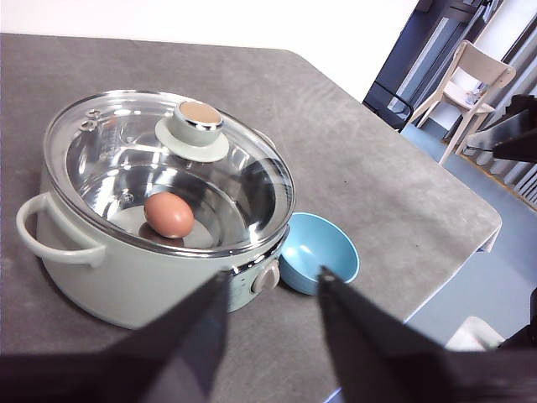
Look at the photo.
To find the steamer in a copy of this photo rotated 180 degrees, should you look on the right or left? right
Suppose the image were accidentally flipped left-to-right. On which side of centre would the brown egg at column 169, row 215 then be, left or right? right
If the brown egg at column 169, row 215 were tagged 'large' and the steamer tagged 'small', would the tags be wrong? yes
If only a small patch of counter is free, is the steamer the better one to put there rather than the brown egg at column 169, row 215? no
Does the steamer fall inside the right half of the frame? no
